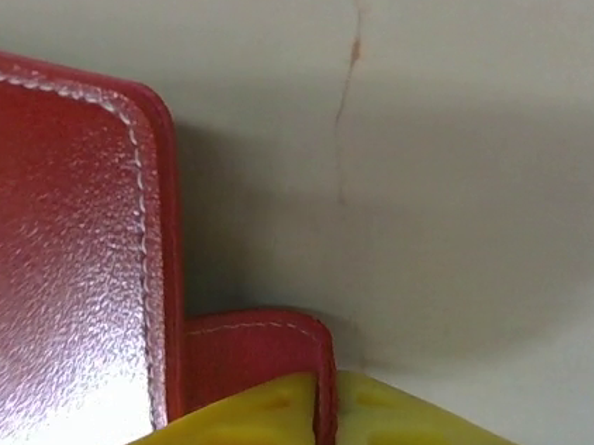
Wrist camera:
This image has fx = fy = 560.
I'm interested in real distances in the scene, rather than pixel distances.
**Question:** I'm wondering how far the point at (151,44) is from the point at (37,141). Reply in plain English.
**Answer:** About 2.3 centimetres apart.

**Question:** camera to the point at (151,44) distance pls
Reply in plain English.
**Answer:** About 8.3 centimetres.

**Question:** What is the distance between the point at (255,402) and the point at (418,48), measured point to point? Reply in plain English.
**Answer:** Just about 5.5 centimetres.

**Question:** distance between the point at (66,121) and the point at (472,168)? Reply in plain English.
**Answer:** Looks like 6.0 centimetres.

**Question:** Looking at this photo, what's the depth of the point at (418,48)? Reply in plain English.
**Answer:** About 7.5 centimetres from the camera.

**Question:** Please report the distance between the lens and the point at (255,402). Reply in plain English.
**Answer:** That's 8.0 centimetres.

**Question:** Work out how far the point at (472,168) is from the camera's viewpoint. Reply in plain English.
**Answer:** Roughly 8.1 centimetres.

**Question:** What depth would a depth sensor at the camera report for the point at (223,378)? Reply in plain English.
**Answer:** The camera is 9.8 centimetres from the point at (223,378).

